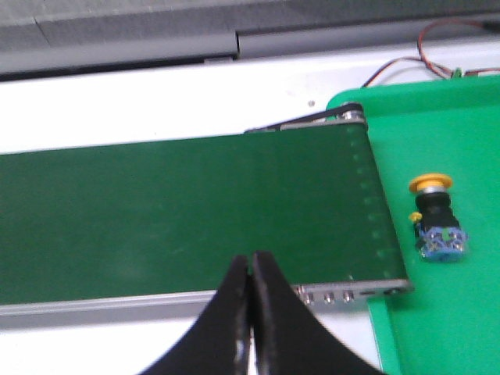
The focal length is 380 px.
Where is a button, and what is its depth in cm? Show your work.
Position in the image: (435, 216)
Edge pixels: (428, 173), (445, 261)
Apparent size = √((445 − 428)² + (261 − 173)²) = 90 px
Physical size ≈ 7.1 cm
Distance from the camera = focal length × physical size ÷ apparent size = 380 × 7.1 ÷ 90 = 30.0 cm
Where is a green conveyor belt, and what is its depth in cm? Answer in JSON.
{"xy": [179, 212], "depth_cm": 29.1}
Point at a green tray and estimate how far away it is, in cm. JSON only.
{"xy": [437, 312], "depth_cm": 29.7}
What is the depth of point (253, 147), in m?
0.313
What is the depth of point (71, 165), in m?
0.318
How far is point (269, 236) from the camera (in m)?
0.277
